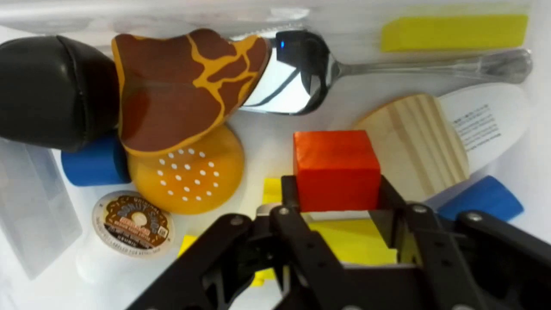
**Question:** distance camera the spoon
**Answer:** around 18.7 cm

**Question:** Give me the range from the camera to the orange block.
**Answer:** around 15.0 cm

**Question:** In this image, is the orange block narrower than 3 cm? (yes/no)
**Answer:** no

